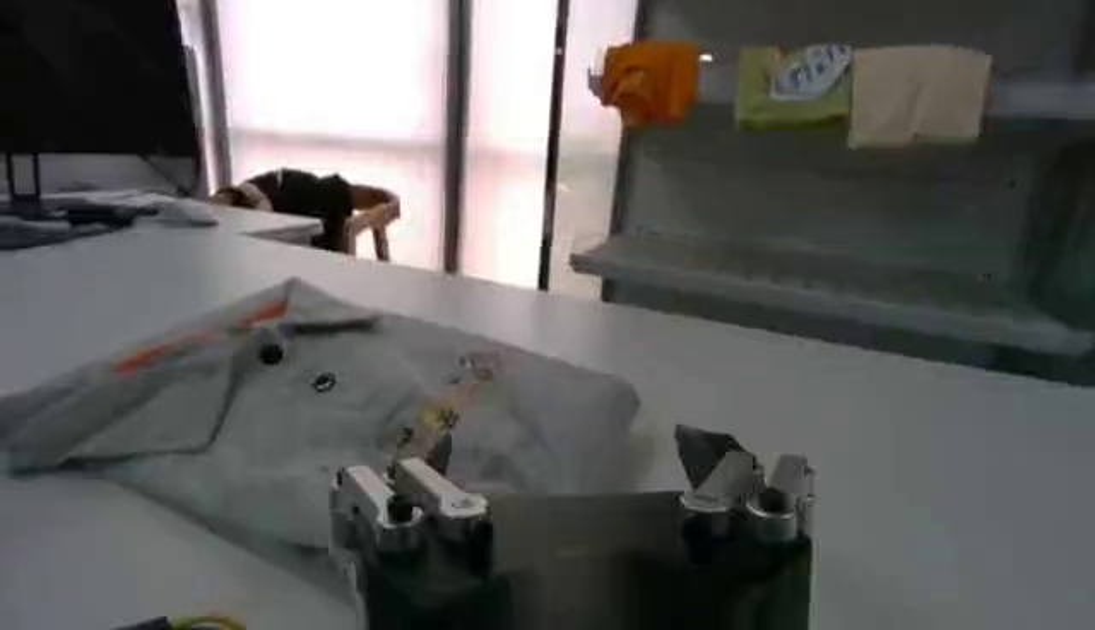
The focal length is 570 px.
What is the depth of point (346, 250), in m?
1.601
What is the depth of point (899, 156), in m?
1.259
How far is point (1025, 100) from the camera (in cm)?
87.0
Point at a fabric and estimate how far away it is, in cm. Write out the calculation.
Location: (917, 84)
Edge pixels: (920, 47), (920, 142)
Apparent size = 142 − 47 = 95 px
Actual size ≈ 15.2 cm
Depth = focal length × actual size / apparent size = 570 × 15.2 / 95 = 91.2 cm
